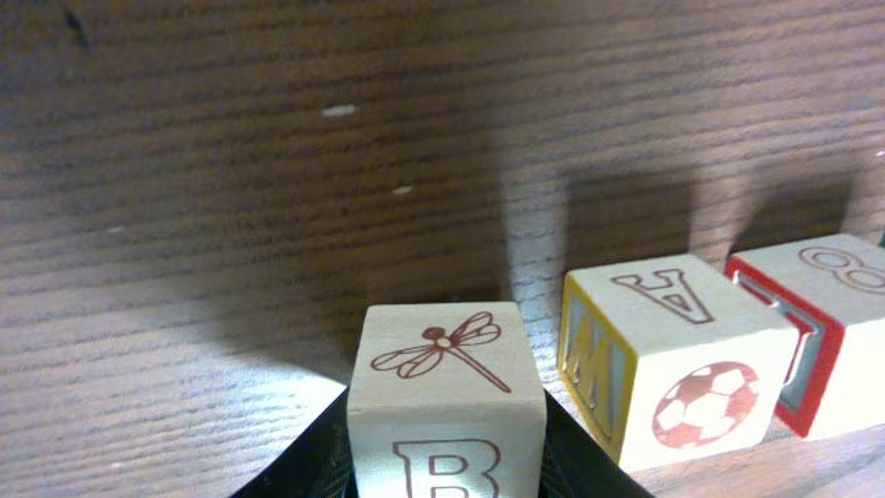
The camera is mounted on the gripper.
Question: What horizontal direction, left or right, takes the dragonfly block at pixel (x=447, y=408) to the red-faced cube at pixel (x=816, y=277) in this picture?
Answer: right

Question: On the screen, to get to the dragonfly block at pixel (x=447, y=408), which vertical direction does the red-faced cube at pixel (x=816, y=277) need to take?
Answer: down

